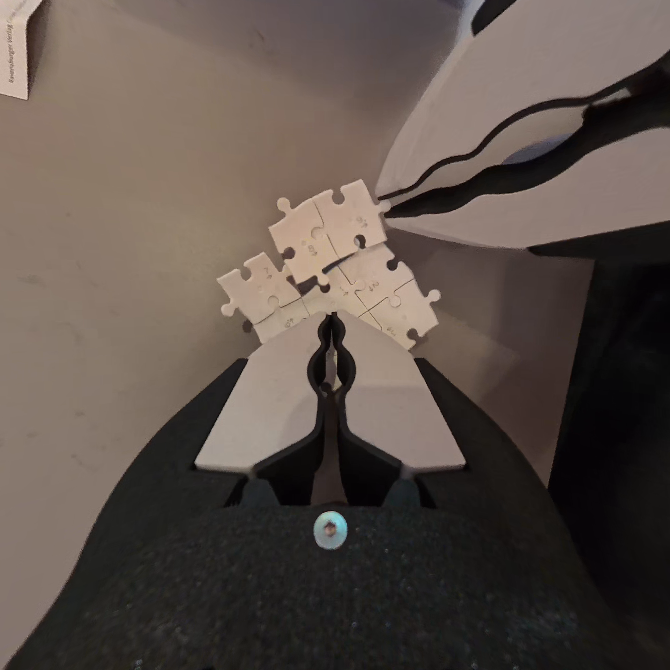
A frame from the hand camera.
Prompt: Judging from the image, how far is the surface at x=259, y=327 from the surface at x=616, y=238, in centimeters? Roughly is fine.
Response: approx 13 cm

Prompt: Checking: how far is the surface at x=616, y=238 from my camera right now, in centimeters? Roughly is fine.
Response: 8 cm.

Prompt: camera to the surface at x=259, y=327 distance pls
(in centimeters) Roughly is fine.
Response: It's roughly 13 cm from the lens.

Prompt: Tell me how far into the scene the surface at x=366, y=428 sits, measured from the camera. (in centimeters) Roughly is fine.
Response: The surface at x=366, y=428 sits about 7 cm away.

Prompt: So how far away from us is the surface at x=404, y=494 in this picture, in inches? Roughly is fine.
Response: 2 in or so.

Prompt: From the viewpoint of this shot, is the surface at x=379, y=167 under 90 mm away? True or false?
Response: False

